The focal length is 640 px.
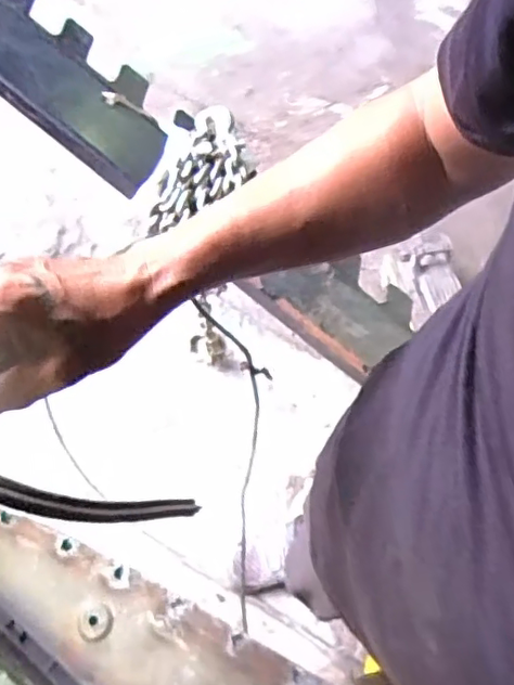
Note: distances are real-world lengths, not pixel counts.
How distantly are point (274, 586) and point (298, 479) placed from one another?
21.9cm

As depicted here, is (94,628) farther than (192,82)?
No

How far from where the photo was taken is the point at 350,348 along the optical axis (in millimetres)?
1033

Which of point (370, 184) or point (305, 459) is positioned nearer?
point (370, 184)

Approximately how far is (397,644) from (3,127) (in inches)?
72.27

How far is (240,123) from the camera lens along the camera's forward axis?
1851mm

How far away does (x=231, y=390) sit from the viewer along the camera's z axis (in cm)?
149.3

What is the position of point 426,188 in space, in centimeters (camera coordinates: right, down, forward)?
(10.7, -9.9, 40.9)

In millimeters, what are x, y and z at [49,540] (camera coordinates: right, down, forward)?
(-194, 183, 593)

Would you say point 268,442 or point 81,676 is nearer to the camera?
point 81,676

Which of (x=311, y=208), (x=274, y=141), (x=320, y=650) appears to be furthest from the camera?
(x=274, y=141)

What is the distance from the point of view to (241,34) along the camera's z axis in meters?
1.98

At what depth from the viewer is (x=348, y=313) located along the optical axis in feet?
3.50

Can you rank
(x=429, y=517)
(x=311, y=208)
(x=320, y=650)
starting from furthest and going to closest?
1. (x=320, y=650)
2. (x=311, y=208)
3. (x=429, y=517)

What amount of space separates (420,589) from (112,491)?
4.386 ft

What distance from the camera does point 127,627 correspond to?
548mm

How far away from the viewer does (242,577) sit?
1.22 metres

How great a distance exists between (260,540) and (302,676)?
0.74 m

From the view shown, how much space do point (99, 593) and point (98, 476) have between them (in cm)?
105.2

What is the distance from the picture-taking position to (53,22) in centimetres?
219.7

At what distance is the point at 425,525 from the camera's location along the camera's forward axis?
0.32m

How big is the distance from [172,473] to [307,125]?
1.06m

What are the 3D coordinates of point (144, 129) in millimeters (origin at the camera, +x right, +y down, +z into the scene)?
(-182, -345, 1005)
